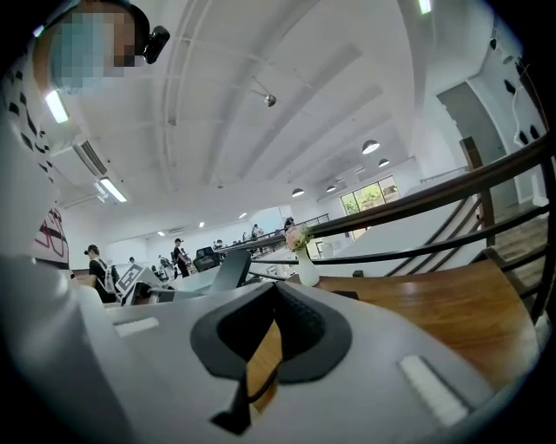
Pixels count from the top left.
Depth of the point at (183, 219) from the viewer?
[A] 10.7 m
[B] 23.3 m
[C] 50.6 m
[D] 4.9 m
D
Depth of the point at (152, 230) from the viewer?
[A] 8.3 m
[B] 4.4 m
B
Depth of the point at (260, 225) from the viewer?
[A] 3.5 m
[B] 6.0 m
B
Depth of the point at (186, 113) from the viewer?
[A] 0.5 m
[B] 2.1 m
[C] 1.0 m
B
